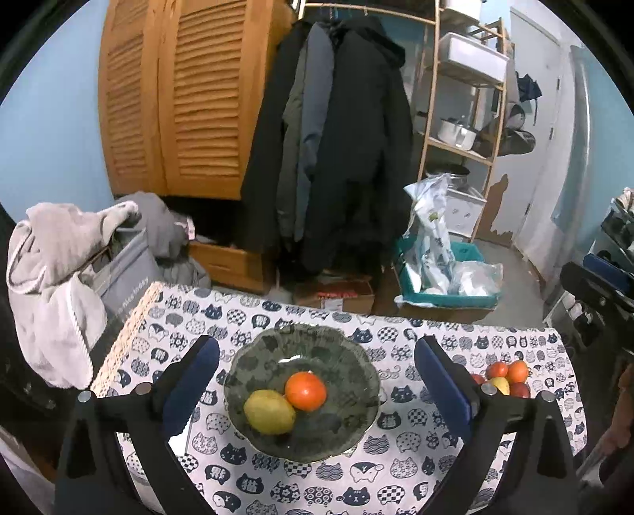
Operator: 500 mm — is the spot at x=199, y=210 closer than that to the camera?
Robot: nope
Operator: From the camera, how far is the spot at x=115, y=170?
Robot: roughly 711 mm
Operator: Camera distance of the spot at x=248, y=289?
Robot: roughly 982 mm
